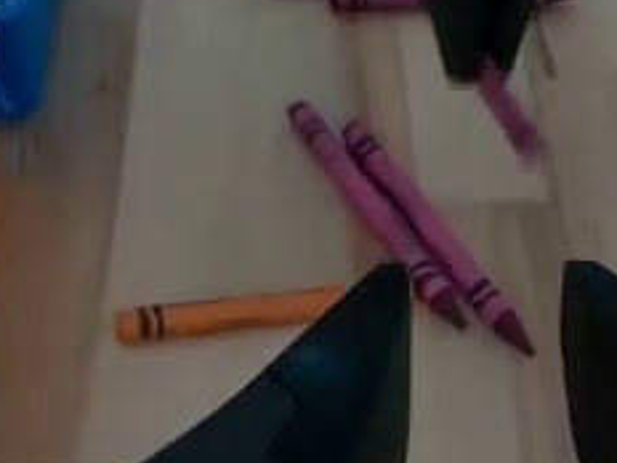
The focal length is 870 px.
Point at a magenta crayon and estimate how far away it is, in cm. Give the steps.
Location: (480, 291)
Edge pixels: (345, 125), (531, 355)
Size in the image = √((531 − 345)² + (355 − 125)²) = 296 px
True size ≈ 9.3 cm
Depth = focal length × true size ÷ size in the image = 870 × 9.3 ÷ 296 = 27.3 cm
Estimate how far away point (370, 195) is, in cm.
26.5
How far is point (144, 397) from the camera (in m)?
0.229
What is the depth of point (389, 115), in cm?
29.2
